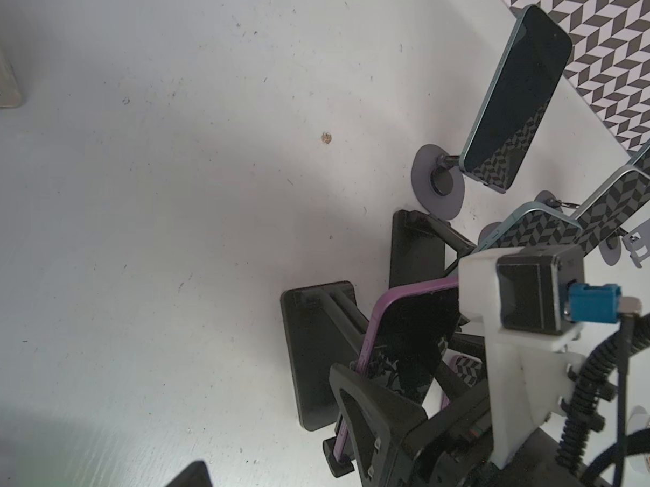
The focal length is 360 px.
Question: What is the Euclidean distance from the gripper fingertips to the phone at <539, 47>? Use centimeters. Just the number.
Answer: 38.5

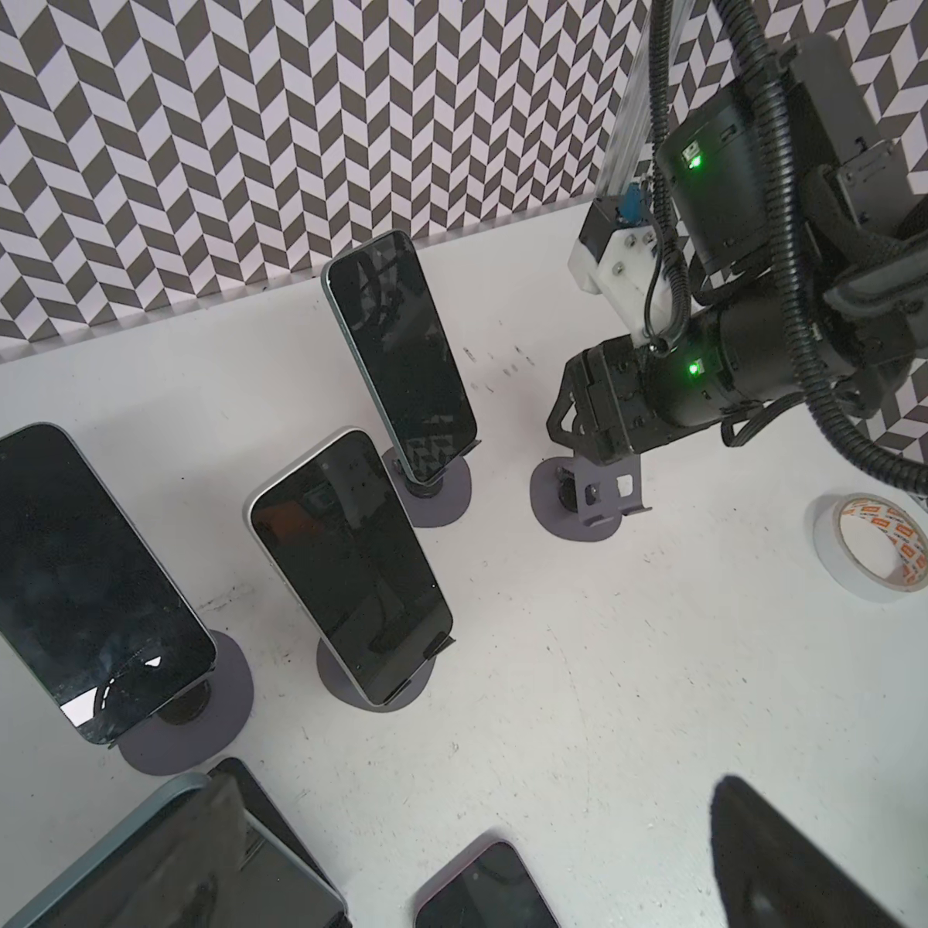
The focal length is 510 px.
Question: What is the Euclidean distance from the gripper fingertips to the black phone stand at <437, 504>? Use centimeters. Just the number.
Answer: 35.3

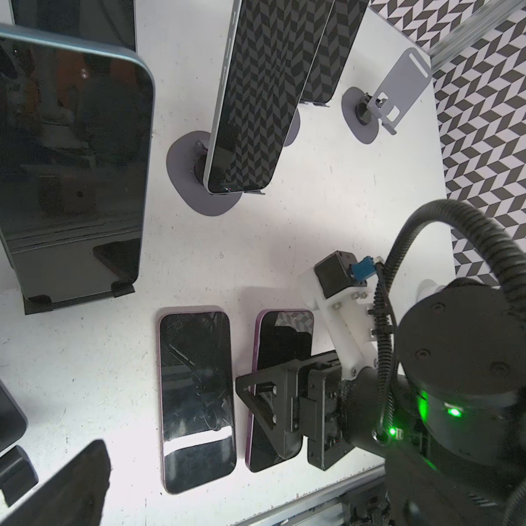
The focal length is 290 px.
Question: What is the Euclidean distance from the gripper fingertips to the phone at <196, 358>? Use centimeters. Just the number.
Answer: 18.7

